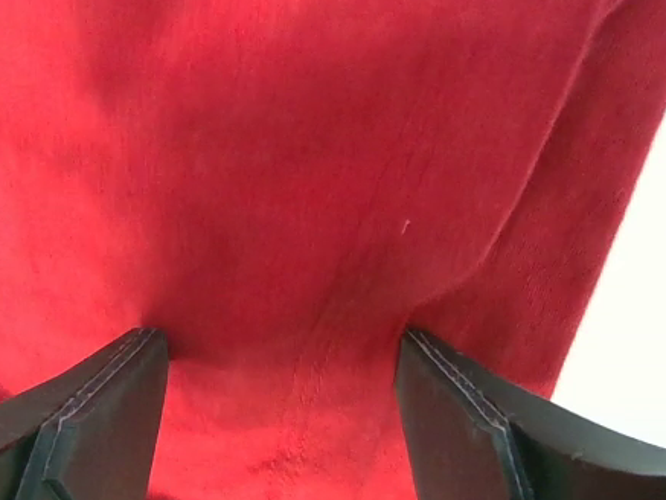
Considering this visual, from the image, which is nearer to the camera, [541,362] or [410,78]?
[410,78]

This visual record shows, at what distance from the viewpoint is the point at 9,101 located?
11.4 cm

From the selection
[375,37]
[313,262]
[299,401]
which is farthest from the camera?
[299,401]

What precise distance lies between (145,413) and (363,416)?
0.056 meters

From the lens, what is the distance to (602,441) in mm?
78

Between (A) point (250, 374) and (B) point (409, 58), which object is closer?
(B) point (409, 58)

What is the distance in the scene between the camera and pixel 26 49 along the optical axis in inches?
4.28

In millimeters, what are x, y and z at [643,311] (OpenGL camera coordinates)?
(71, -14, -144)

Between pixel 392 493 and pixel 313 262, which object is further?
pixel 392 493

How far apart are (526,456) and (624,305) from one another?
81 mm

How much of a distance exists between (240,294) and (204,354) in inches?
0.81

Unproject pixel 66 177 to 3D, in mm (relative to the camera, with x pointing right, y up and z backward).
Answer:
(-56, 15, -122)

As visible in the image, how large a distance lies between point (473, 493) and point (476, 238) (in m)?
0.052

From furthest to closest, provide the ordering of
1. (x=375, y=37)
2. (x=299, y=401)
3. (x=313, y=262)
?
1. (x=299, y=401)
2. (x=313, y=262)
3. (x=375, y=37)

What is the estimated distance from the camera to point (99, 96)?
0.112 m

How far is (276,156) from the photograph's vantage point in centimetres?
11.8

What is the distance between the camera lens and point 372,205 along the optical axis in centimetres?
12.3

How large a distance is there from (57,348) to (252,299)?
55mm

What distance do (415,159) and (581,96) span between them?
0.032 meters

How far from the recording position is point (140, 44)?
0.107m

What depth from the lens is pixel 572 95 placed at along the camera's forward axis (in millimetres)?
116

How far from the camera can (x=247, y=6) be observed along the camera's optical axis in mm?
103

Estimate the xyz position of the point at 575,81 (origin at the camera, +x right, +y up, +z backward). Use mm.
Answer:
(44, 31, -114)
